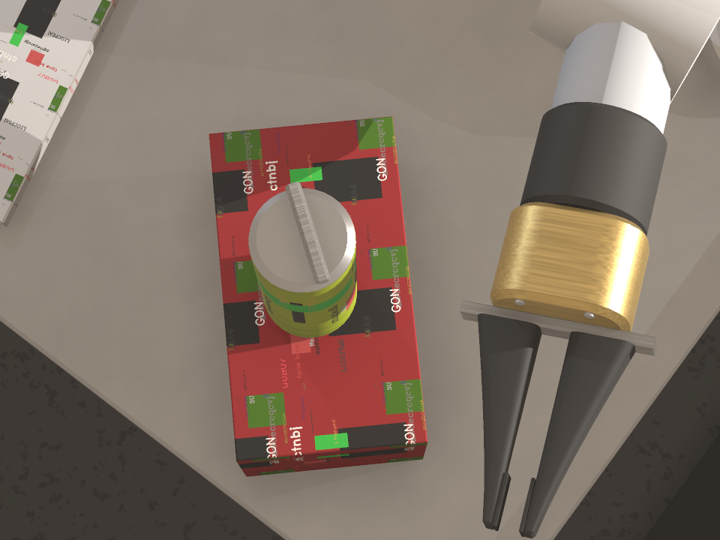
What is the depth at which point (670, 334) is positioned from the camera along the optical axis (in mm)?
1087

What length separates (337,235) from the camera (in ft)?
2.865

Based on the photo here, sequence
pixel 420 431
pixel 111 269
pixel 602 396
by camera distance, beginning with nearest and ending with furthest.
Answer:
pixel 602 396 < pixel 420 431 < pixel 111 269

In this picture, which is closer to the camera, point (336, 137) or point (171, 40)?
point (336, 137)

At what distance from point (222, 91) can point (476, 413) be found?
25.9 cm

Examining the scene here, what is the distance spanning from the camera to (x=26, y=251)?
3.608ft

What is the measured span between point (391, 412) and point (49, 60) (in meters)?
0.324

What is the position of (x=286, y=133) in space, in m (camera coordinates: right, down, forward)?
(-0.043, -0.079, 1.024)

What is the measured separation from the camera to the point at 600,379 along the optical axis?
2.778ft

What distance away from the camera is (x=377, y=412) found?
0.989 meters

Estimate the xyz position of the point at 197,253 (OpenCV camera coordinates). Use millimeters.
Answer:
(-101, -10, 1099)

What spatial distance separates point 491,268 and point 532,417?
0.312ft

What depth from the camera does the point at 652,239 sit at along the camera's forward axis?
110.0 centimetres

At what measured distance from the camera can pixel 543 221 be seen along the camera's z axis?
0.859 meters

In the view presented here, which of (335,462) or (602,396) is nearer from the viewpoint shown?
(602,396)

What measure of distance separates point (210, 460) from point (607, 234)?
331mm

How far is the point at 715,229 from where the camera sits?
1101mm
